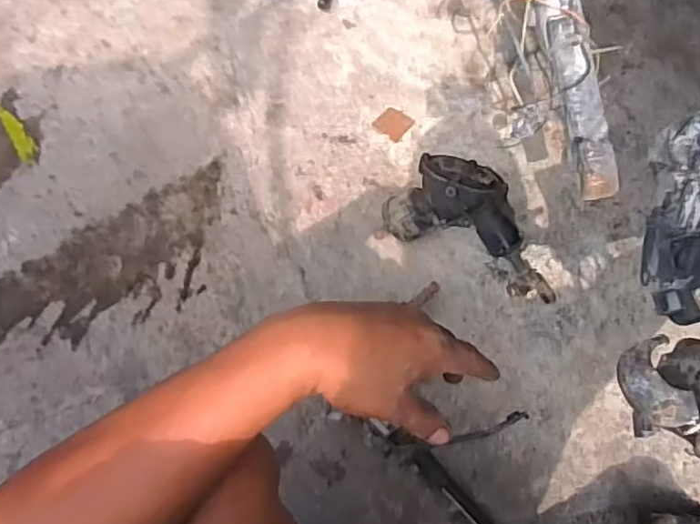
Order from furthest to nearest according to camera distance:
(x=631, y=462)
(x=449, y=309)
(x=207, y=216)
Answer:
(x=207, y=216) → (x=449, y=309) → (x=631, y=462)

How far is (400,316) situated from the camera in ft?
1.300

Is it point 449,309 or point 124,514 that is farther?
point 449,309

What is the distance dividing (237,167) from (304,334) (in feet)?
2.415

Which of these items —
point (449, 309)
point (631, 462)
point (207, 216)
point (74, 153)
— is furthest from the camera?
point (74, 153)

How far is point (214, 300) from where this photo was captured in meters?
0.950

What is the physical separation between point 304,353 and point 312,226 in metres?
0.583

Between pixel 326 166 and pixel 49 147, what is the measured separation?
1.620ft

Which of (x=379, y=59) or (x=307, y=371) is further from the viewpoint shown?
(x=379, y=59)

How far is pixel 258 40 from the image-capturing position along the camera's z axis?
112.8cm

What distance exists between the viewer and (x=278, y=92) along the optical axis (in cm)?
106.0

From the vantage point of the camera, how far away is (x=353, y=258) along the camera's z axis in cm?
90.4

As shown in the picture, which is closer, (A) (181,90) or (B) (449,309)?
(B) (449,309)

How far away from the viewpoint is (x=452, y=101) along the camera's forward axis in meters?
1.002

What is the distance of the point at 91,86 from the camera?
1199 mm

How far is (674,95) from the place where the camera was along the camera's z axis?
0.942 metres

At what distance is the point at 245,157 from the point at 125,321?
31.7cm

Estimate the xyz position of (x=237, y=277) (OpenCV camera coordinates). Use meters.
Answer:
(-0.162, 0.028, 0.961)

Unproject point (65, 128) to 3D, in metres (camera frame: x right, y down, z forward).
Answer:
(-0.470, -0.219, 1.166)

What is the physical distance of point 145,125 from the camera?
1128 millimetres

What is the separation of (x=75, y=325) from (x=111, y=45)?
55.0 cm

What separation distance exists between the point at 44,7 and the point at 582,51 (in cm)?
109.7

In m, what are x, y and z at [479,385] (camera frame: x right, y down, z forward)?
(0.175, 0.166, 0.792)
